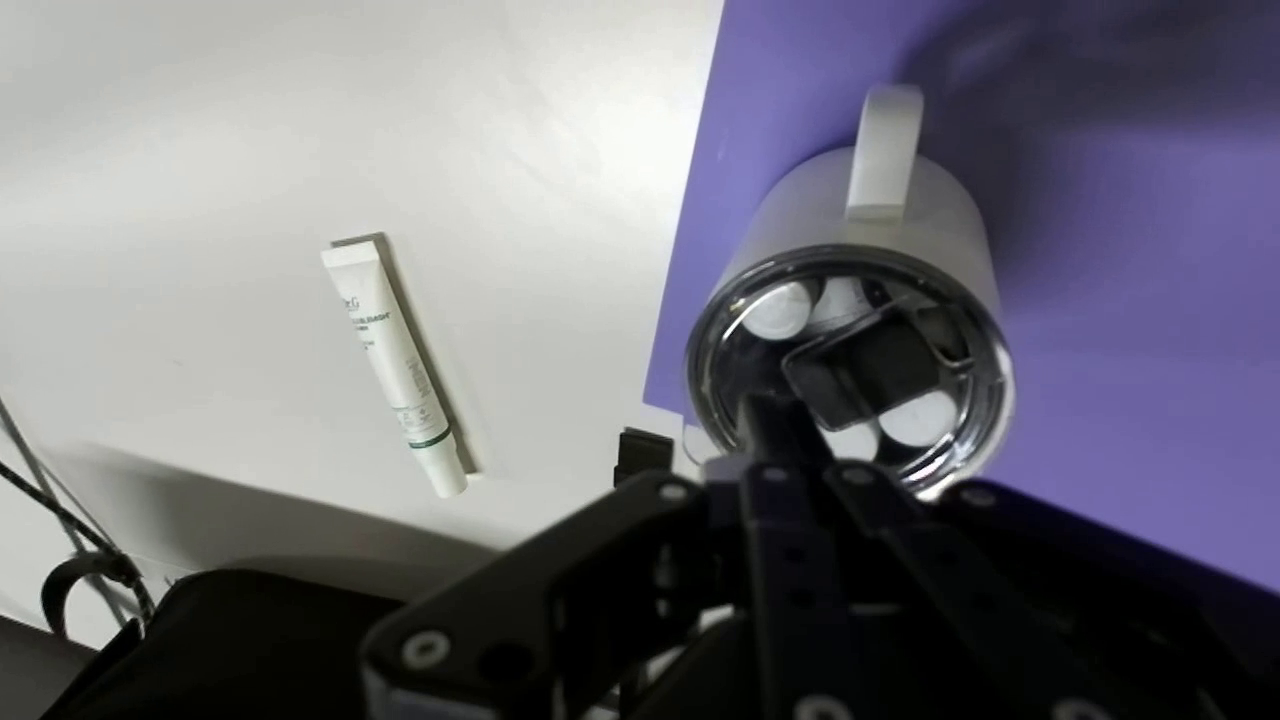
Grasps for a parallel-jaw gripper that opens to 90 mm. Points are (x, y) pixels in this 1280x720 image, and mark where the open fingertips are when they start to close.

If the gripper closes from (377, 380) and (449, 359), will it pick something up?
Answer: Yes

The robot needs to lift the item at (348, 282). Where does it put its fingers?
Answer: [[378, 395], [460, 369]]

